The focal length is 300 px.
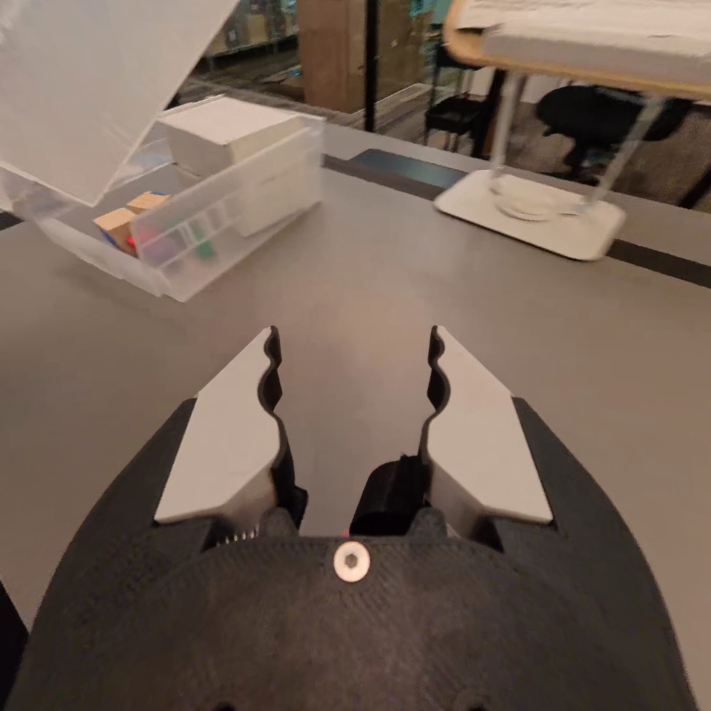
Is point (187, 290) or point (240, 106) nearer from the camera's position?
point (187, 290)

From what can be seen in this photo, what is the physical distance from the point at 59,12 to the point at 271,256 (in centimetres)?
27.0

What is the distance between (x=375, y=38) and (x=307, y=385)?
189.8cm

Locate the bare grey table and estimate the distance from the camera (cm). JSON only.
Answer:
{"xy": [384, 292], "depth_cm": 33.8}

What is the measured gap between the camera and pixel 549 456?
7.2 cm

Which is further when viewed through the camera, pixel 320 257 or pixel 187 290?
pixel 320 257

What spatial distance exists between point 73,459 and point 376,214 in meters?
0.431

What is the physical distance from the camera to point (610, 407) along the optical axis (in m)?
0.250

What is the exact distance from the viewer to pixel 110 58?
0.131 m

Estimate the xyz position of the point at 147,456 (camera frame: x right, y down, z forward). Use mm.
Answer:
(-50, 24, 71)

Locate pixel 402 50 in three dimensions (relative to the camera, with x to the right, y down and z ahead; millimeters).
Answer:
(489, -3165, 3092)

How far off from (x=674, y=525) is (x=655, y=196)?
272.2cm

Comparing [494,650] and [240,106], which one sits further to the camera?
[240,106]

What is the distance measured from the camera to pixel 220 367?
0.922 ft

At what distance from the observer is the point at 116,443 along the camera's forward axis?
0.781ft

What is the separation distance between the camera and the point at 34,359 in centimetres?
28.9

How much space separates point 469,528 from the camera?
66mm

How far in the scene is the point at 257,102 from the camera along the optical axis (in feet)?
10.547
